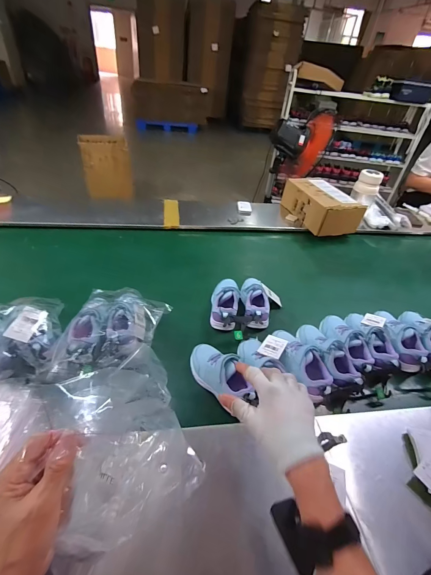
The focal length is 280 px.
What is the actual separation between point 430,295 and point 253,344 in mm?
669

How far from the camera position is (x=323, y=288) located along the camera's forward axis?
1.095 metres

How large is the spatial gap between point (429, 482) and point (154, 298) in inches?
35.67

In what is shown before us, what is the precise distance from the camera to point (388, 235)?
4.120 ft

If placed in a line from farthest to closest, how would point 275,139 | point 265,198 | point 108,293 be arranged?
point 265,198 > point 275,139 > point 108,293

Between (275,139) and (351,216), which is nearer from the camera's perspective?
(351,216)

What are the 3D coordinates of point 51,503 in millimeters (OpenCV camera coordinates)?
(-142, 187, 246)

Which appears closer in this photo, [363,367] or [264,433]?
[264,433]

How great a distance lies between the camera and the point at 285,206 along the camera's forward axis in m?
1.279

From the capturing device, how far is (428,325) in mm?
707

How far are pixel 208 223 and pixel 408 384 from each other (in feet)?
2.773

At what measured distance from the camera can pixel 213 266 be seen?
3.776 feet

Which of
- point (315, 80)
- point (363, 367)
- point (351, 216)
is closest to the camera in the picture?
point (363, 367)

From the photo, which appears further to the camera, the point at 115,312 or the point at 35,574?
the point at 115,312

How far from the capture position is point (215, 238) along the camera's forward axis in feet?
3.692

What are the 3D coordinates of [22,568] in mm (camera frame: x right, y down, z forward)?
(-154, 223, 226)

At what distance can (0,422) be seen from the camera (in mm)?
323

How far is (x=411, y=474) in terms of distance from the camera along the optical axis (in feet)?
1.591

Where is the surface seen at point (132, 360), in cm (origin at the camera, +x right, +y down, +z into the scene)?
(-15.6, 13.9, 53.8)

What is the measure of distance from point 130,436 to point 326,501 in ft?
0.981

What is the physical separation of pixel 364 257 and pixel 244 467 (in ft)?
2.880

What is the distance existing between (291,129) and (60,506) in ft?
5.665

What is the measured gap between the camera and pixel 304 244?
112.7 cm
